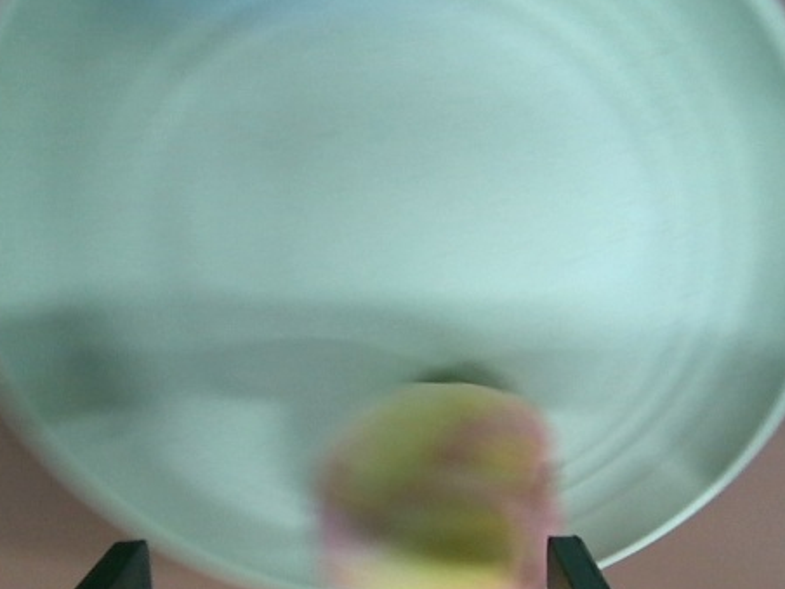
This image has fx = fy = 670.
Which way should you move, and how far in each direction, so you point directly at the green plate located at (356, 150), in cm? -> Right by 0.1 centimetres; up by 9.8 centimetres.
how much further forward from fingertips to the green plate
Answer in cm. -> Approximately 1.8 centimetres.
